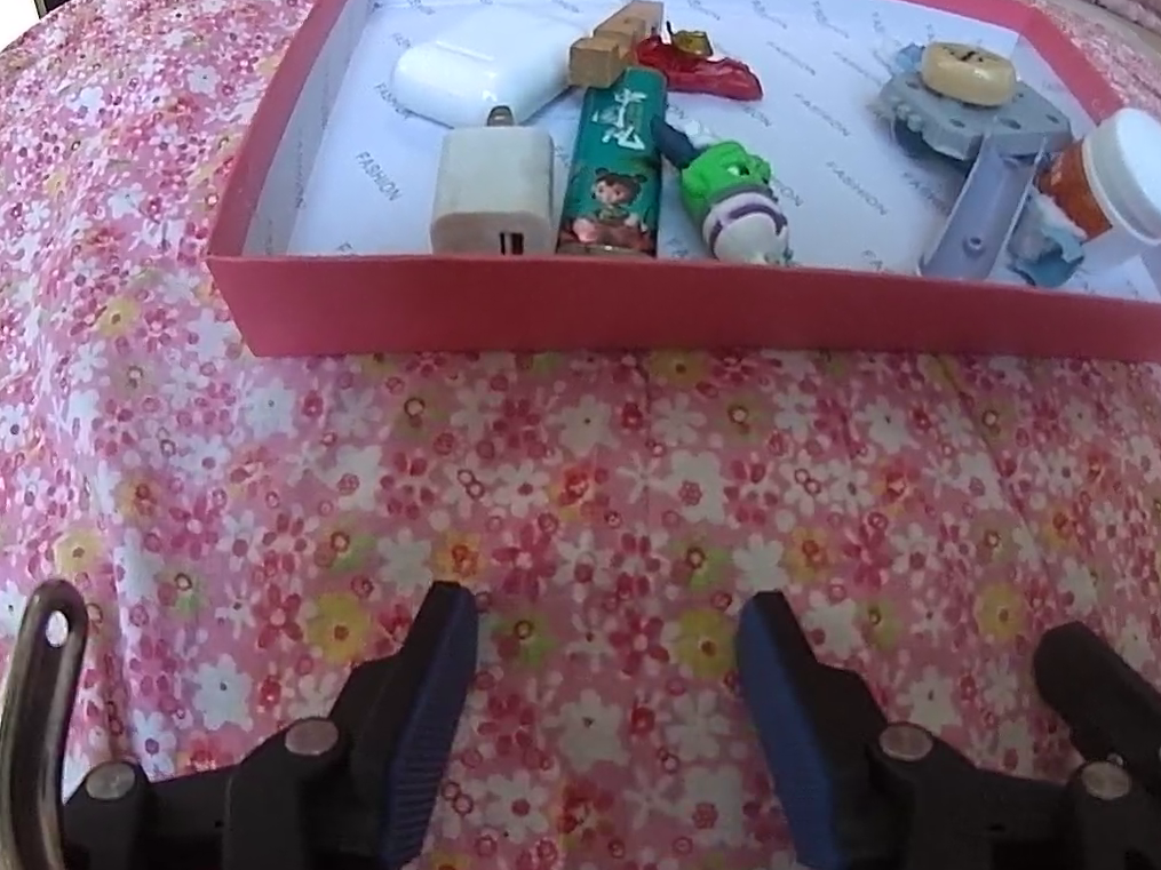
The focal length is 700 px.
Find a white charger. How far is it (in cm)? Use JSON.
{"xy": [494, 189], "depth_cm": 13.7}
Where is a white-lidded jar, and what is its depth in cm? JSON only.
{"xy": [1123, 183], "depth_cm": 14.6}
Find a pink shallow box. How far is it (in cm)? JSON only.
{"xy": [297, 292], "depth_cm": 12.3}
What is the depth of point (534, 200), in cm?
13.7
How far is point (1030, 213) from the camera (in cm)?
16.6
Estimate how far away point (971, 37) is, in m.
0.24
